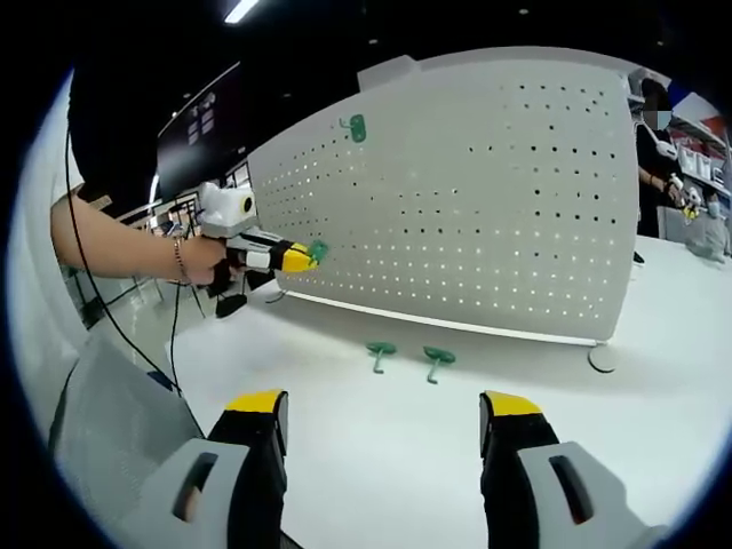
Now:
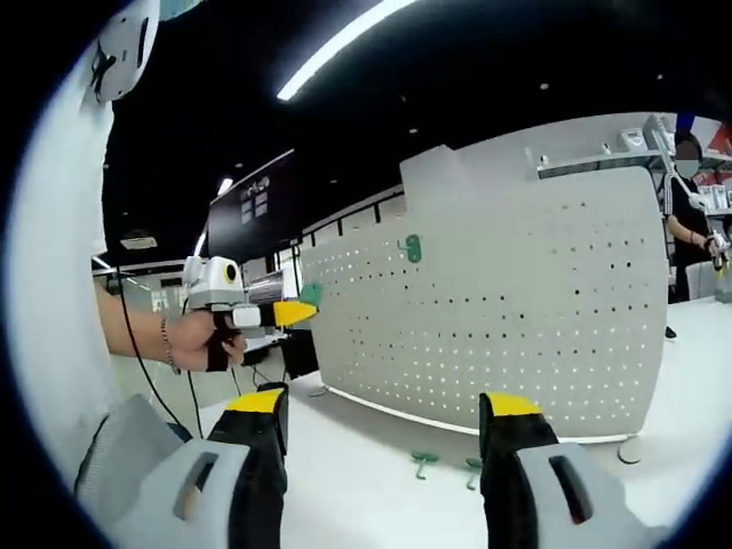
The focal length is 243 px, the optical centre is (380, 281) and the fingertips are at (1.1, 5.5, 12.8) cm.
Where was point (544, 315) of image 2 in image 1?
[502, 213]
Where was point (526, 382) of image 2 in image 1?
[484, 282]
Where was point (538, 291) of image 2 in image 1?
[493, 184]
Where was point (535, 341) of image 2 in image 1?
[492, 238]
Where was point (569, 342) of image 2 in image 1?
[529, 243]
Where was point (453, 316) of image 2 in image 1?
[404, 211]
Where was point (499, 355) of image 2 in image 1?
[453, 251]
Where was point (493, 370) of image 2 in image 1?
[448, 267]
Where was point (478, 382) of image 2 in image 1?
[434, 280]
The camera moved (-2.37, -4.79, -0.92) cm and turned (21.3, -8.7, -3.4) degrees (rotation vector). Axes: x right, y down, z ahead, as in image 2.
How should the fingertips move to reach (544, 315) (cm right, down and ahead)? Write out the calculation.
In image 1: (502, 213)
Lens distortion: too large to triangulate
Estimated depth ≈ 25.2 cm
Right of the camera ≈ 20.7 cm
Down from the camera ≈ 4.3 cm
Offset = (right, down, depth) - fingertips = (20.7, 4.3, 25.2) - (1.1, 5.5, 12.8) = (19.6, -1.2, 12.4) cm
Between the fingers? no
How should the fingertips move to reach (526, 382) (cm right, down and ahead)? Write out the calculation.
In image 1: (484, 282)
Lens distortion: too large to triangulate
Estimated depth ≈ 27.0 cm
Right of the camera ≈ 20.3 cm
Down from the camera ≈ 14.0 cm
Offset = (right, down, depth) - fingertips = (20.3, 14.0, 27.0) - (1.1, 5.5, 12.8) = (19.2, 8.5, 14.2) cm
Between the fingers? no
